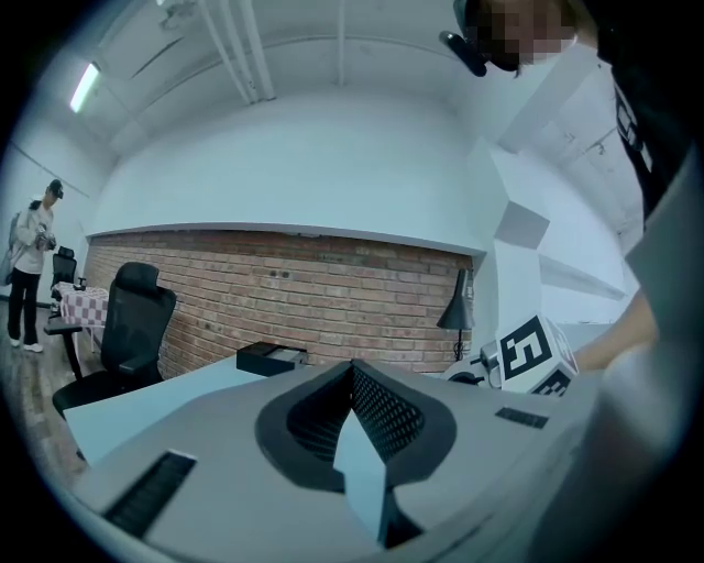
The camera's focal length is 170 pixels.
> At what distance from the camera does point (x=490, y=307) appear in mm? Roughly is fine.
694 mm
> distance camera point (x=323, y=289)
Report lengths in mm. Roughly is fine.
816 mm
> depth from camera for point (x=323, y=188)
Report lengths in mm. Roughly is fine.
771 mm
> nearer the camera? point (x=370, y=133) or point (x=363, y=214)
point (x=363, y=214)
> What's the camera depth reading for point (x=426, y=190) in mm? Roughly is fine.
797 mm
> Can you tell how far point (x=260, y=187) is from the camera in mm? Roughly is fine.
764 mm
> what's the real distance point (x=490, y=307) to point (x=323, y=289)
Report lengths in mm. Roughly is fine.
854 mm
